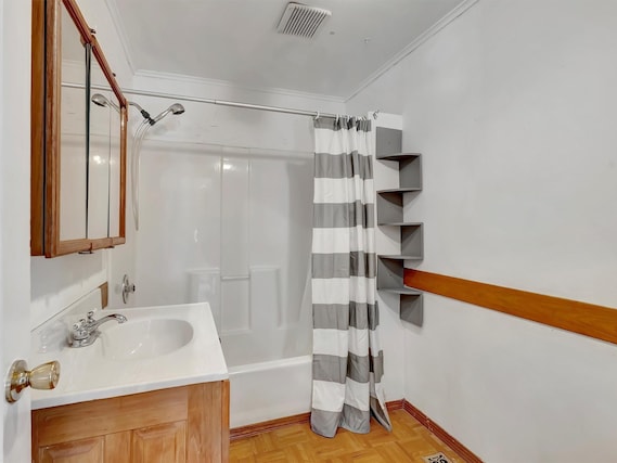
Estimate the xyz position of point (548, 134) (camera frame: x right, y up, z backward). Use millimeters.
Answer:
(1022, 413, -1337)

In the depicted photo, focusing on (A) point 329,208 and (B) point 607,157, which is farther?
(A) point 329,208

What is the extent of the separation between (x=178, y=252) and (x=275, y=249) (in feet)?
2.75

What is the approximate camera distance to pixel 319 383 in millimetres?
1907

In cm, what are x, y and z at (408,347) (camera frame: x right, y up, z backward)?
(68, -80, -213)

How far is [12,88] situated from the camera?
52 cm

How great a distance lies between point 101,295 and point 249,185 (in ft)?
4.91

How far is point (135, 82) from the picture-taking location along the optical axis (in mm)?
2353

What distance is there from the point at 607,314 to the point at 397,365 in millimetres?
1274

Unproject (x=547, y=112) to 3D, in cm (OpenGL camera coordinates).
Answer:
(102, 51, -134)

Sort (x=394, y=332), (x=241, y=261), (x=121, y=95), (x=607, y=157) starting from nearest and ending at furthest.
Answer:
(x=607, y=157) < (x=121, y=95) < (x=394, y=332) < (x=241, y=261)

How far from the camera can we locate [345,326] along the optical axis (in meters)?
1.92

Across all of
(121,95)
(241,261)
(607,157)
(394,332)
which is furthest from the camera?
(241,261)

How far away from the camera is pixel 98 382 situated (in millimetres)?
797

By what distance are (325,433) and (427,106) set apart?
6.93ft

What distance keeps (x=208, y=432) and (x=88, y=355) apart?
489 millimetres

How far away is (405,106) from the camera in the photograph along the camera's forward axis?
218 centimetres

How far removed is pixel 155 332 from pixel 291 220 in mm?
1666

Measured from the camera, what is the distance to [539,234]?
1366 millimetres

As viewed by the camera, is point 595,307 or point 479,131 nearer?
point 595,307

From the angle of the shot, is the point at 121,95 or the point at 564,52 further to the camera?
the point at 121,95

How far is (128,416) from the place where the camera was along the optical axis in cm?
81

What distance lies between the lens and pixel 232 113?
2603 mm
